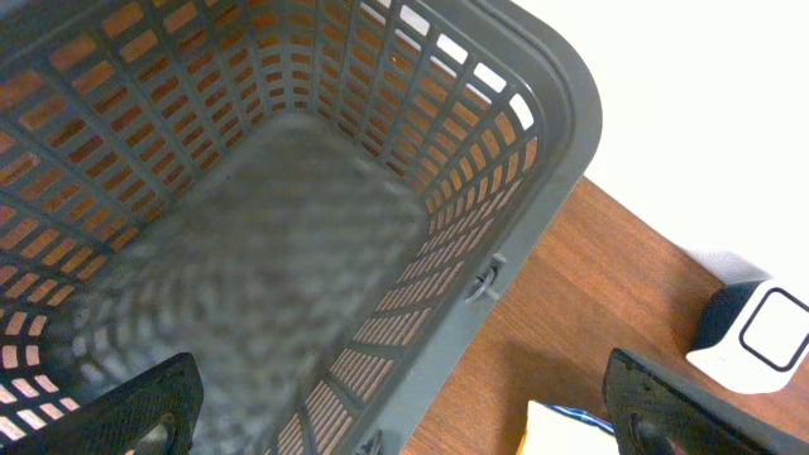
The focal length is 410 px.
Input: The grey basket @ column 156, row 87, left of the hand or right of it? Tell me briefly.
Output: left
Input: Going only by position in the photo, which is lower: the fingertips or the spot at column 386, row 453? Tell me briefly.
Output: In the photo, the spot at column 386, row 453 appears lower than the fingertips.
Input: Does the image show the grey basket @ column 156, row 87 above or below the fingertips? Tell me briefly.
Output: In the image, the grey basket @ column 156, row 87 is above the fingertips.
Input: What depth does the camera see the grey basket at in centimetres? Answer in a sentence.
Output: That's 31.9 cm.
